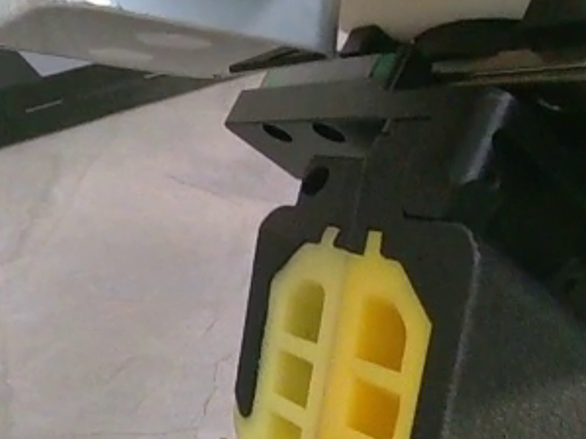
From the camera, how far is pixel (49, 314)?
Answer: 34.5 cm.
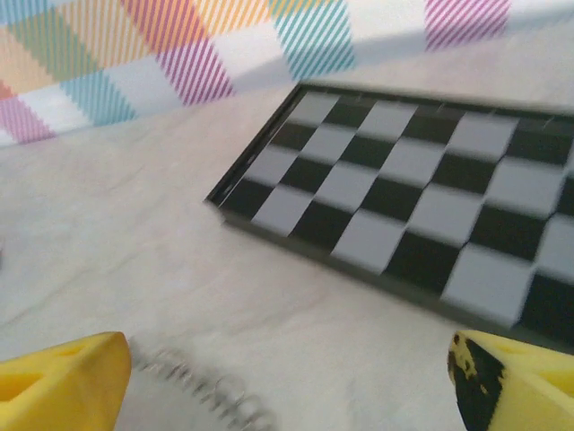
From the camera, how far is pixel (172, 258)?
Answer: 36.1 cm.
